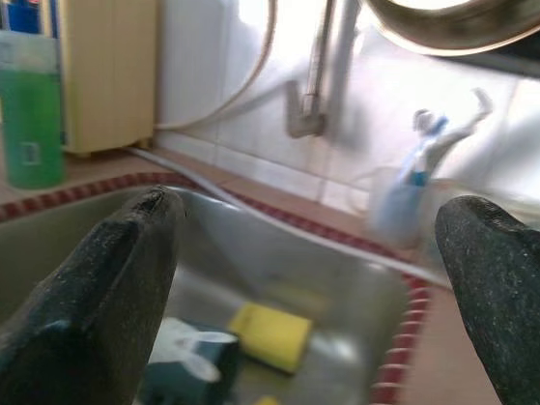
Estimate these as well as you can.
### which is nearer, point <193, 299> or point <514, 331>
Point <514, 331>, it seems.

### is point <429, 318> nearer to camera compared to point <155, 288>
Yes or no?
No

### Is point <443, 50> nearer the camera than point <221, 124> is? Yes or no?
Yes

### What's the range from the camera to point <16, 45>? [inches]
16.1 inches or so.

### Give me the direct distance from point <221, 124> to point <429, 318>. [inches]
Best guess: 15.8 inches.

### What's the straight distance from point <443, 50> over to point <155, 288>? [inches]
They're about 16.2 inches apart.

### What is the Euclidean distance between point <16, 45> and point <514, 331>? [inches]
Close to 19.5 inches.

